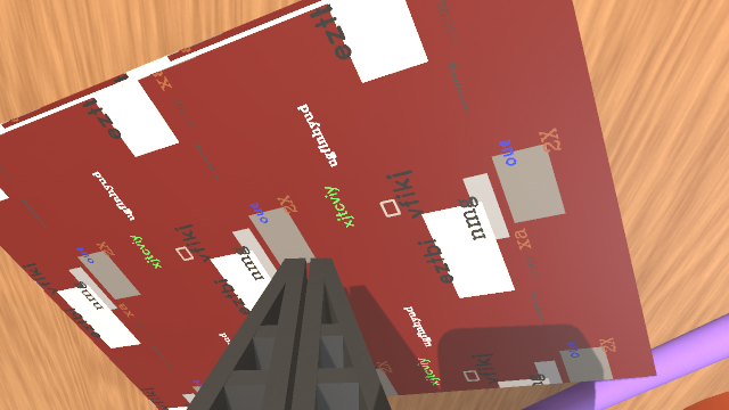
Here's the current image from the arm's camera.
(1) Which has the lower depth value, the pen at <668, 365> or the book at <349, 169>?
Solution: The book.
(2) Based on this photo, what's the distance between the spot at pixel <426, 382> and the spot at pixel <705, 257> in inches?
Solution: Roughly 3.3 inches.
(3) In this image, which is closer: the spot at pixel <432, 234> or the spot at pixel <686, 384>?
Solution: The spot at pixel <432, 234>.
(4) What's the range from the camera to the spot at pixel <73, 178> in inches?
Solution: Roughly 6.0 inches.
(5) Tell me if the spot at pixel <426, 382> is farther away than the spot at pixel <705, 257>.
Solution: Yes.
(6) What's the distance between the pen at <668, 365> and the book at <349, 169> in inches?
Solution: Roughly 4.2 inches.
(7) What is the distance between the camera and the spot at pixel <206, 229> in inches?
Solution: Roughly 6.1 inches.
(8) Looking at this photo, what's the depth of the spot at pixel <373, 203> in inches?
Solution: Roughly 5.4 inches.
